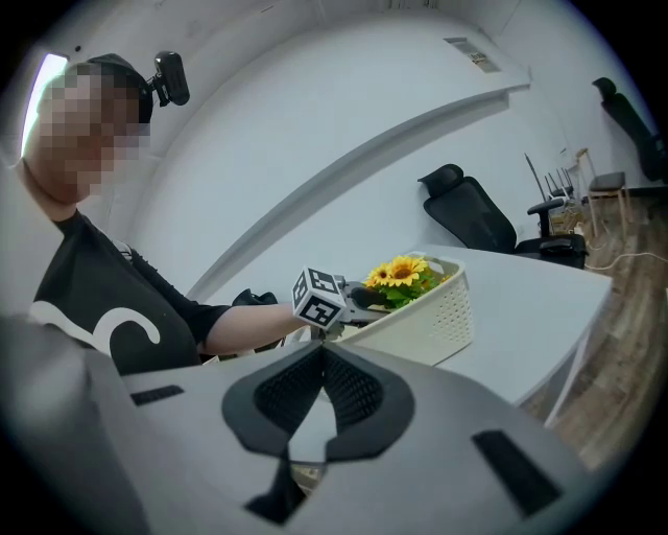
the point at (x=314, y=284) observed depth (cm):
24
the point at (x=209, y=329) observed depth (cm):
29
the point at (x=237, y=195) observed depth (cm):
102
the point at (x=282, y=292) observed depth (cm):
124
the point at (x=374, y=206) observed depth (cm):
102
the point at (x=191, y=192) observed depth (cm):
109
